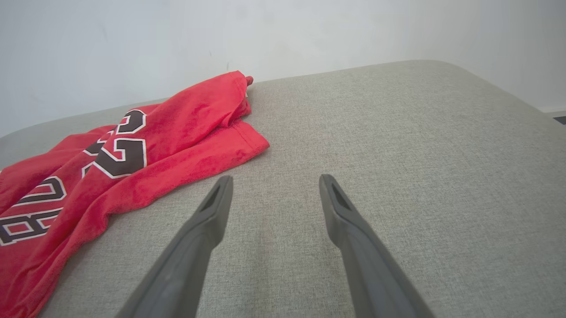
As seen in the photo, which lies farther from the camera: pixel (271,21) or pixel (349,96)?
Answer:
That's pixel (271,21).
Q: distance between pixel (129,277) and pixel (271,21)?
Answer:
22.2 inches or so.
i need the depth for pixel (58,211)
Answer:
Roughly 7.8 inches.
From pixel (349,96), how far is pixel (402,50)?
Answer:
Straight line: 14.5 inches.
